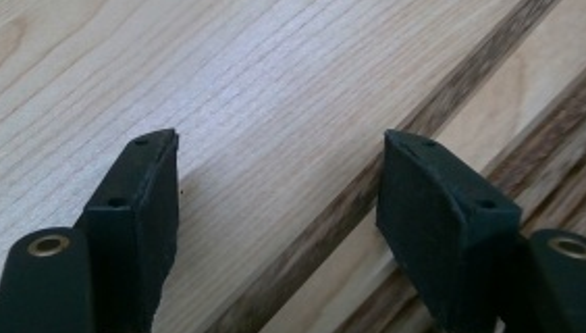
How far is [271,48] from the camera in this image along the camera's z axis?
0.405 feet

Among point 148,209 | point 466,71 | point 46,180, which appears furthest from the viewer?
point 466,71

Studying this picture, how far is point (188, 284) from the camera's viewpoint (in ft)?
0.341

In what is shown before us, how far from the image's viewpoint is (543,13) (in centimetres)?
13.6

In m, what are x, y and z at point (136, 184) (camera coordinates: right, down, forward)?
(-0.026, 0.003, 0.072)

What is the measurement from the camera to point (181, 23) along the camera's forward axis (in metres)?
0.123

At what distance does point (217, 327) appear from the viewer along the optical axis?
102mm

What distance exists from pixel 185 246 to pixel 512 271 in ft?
0.220

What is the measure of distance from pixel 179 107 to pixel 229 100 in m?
0.013

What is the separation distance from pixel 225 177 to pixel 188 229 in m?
0.016

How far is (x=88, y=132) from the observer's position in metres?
0.111

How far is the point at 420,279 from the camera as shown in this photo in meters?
0.083

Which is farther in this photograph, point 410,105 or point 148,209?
point 410,105

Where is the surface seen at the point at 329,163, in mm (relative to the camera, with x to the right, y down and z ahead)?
(9, -1, 116)

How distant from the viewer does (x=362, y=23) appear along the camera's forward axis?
129 mm

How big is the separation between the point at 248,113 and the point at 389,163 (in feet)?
0.137

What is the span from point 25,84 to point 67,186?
32 mm

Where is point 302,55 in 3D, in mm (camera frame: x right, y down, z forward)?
(2, -31, 124)

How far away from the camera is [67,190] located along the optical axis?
0.106 meters

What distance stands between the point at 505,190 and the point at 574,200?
1.6cm

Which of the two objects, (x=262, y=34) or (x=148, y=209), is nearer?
(x=148, y=209)

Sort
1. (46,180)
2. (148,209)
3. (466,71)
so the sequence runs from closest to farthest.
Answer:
(148,209)
(46,180)
(466,71)

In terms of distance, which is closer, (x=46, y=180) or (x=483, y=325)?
(x=483, y=325)
